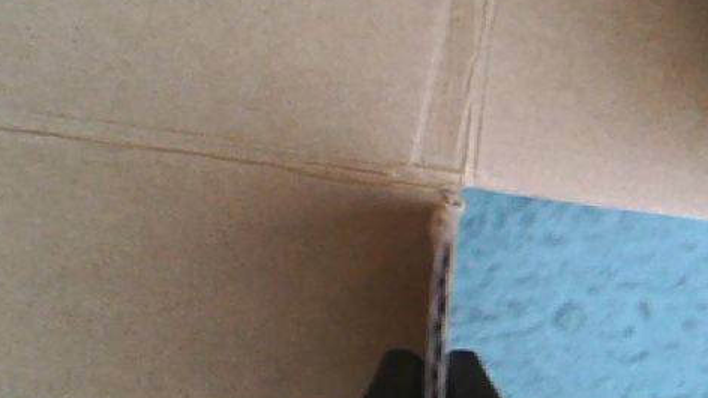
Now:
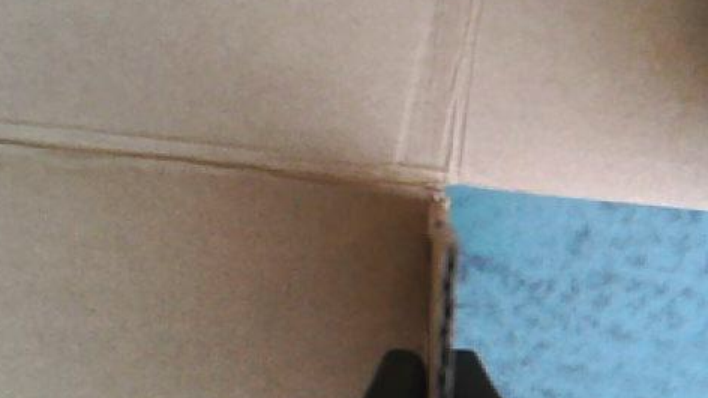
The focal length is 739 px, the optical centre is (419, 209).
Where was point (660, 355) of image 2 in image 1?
[593, 248]
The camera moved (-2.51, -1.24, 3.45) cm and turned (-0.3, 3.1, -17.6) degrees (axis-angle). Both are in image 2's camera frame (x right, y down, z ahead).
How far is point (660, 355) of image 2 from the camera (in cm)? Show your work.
In image 1: (593, 248)
Lens distortion: small
With the camera's turn undone = (593, 248) rotated by (0.3, -3.1, 17.6) degrees = (533, 288)
Parallax in x = 533 - 660 = -127 px
Pixels from centre = 533 - 419 = 114 px
Depth = (focal length * move right - pixels from centre * move ahead) / parallax = (739 * (-2.51) - 114 * 3.45) / (-127) = (-1854.89 - 393.3) / (-127) = -2248.19 / (-127) = 17.7 cm
